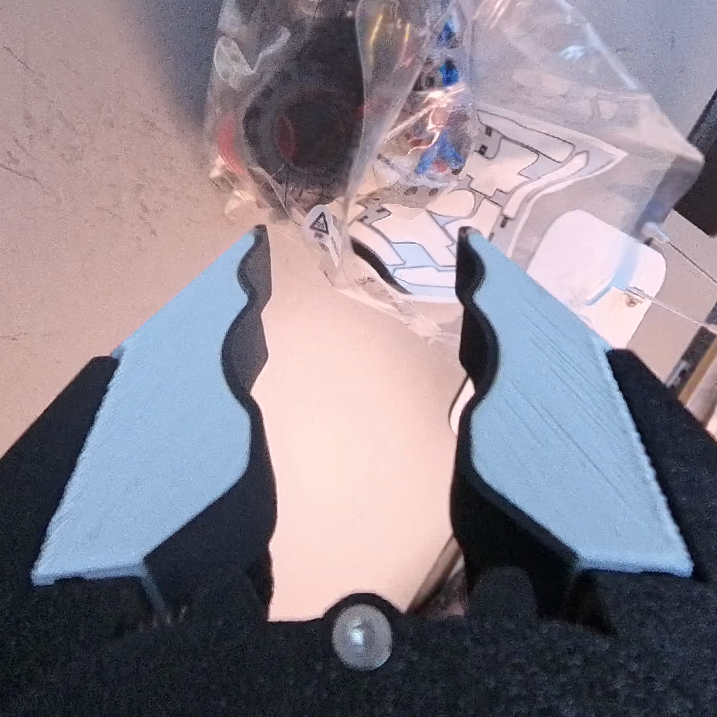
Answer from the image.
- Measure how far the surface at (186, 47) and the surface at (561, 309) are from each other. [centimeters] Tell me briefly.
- Around 27 centimeters, point to point.
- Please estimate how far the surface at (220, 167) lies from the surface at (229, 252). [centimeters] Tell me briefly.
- ~19 centimeters
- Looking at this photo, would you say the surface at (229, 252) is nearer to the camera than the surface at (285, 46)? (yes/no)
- yes
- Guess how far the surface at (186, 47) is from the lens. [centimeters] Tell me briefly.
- 28 centimeters, roughly.
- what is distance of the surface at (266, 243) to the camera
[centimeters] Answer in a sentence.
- I'd say 14 centimeters.
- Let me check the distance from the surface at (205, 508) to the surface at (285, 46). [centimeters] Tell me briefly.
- Straight line: 14 centimeters.
